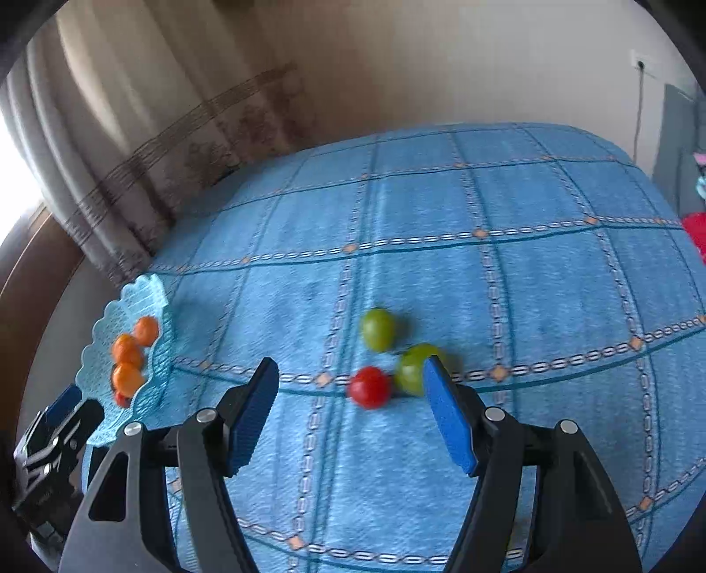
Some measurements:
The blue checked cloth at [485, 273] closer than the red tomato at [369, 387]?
nope

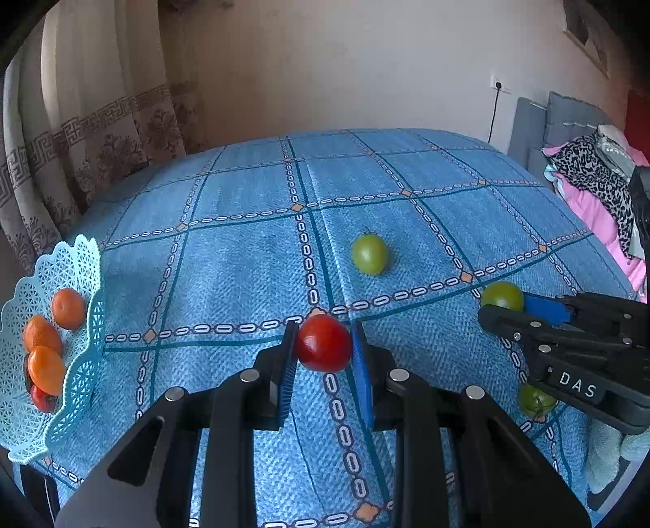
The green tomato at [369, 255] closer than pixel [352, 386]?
nope

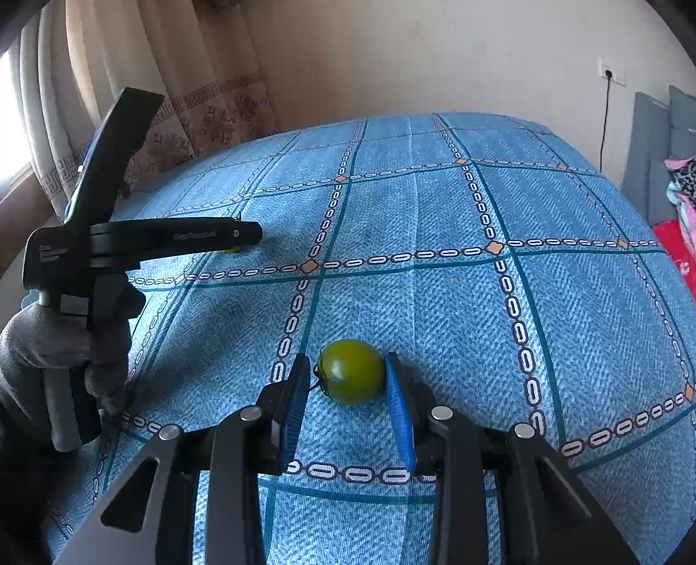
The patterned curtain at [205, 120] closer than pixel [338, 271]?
nope

